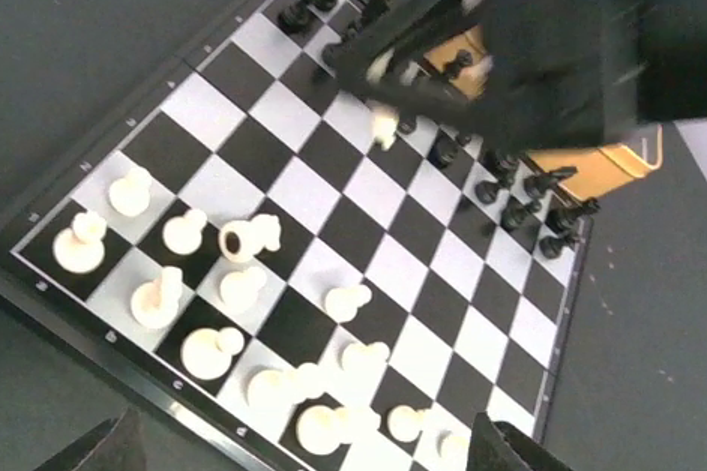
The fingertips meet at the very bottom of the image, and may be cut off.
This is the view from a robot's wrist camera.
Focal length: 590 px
Give the lateral move that would center the gripper on the cream-white pawn at (78,245).
a: 89 mm to the left
b: 89 mm to the right
a

